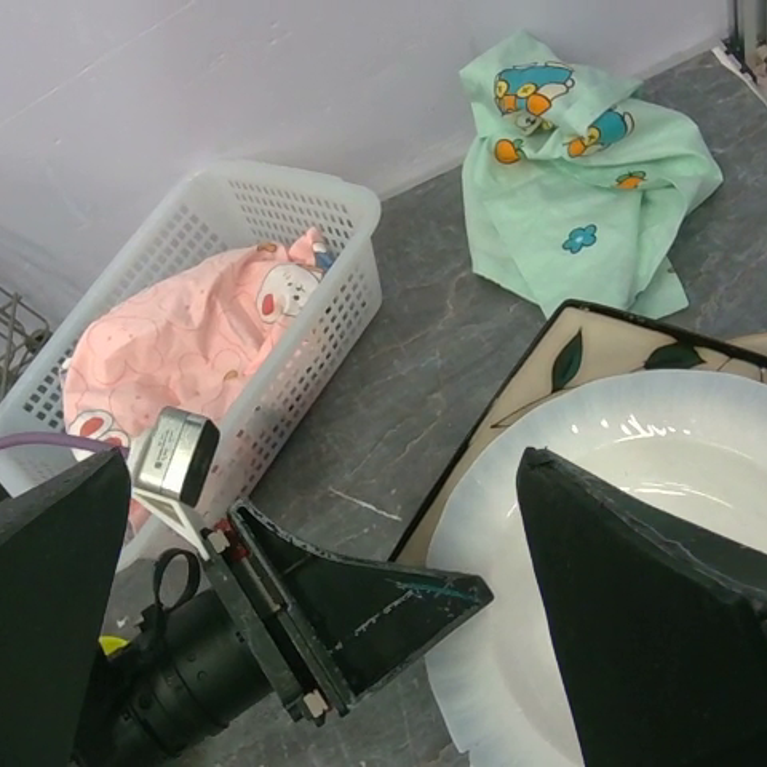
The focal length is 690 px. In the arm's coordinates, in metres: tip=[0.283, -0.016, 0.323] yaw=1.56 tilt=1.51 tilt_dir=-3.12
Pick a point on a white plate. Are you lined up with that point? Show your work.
White plate: pixel (734, 454)
Where the gripper would land, going straight down: (598, 709)
Error right in the image ≈ 0.095 m
Error up in the image ≈ 0.075 m
Image right, in the arm's axes = (cos(yaw), sin(yaw)) = (cos(1.56), sin(1.56)) = (0.011, 1.000)
Image up, in the arm's axes = (-sin(yaw), cos(yaw)) = (-1.000, 0.011)
Move = error right · image right + error up · image up = 0.095 · (0.011, 1.000) + 0.075 · (-1.000, 0.011) = (-0.074, 0.096) m
New position = tip + move = (0.283, -0.016) + (-0.074, 0.096) = (0.209, 0.080) m
Length of the move = √((-0.074)² + 0.096²) = 0.121 m
Lined up (within 0.02 m)? 0.121 ≥ 0.02, so no
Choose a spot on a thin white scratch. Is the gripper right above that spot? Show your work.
Thin white scratch: pixel (334, 491)
Where the gripper would land, going straight down: (598, 709)
Error right in the image ≈ -0.161 m
Error up in the image ≈ 0.169 m
Image right, in the arm's axes = (cos(yaw), sin(yaw)) = (cos(1.56), sin(1.56)) = (0.011, 1.000)
Image up, in the arm's axes = (-sin(yaw), cos(yaw)) = (-1.000, 0.011)
Move = error right · image right + error up · image up = -0.161 · (0.011, 1.000) + 0.169 · (-1.000, 0.011) = (-0.171, -0.159) m
New position = tip + move = (0.283, -0.016) + (-0.171, -0.159) = (0.112, -0.175) m
Length of the move = √((-0.171)² + (-0.159)²) = 0.233 m
Lined up (within 0.02 m)? 0.233 ≥ 0.02, so no
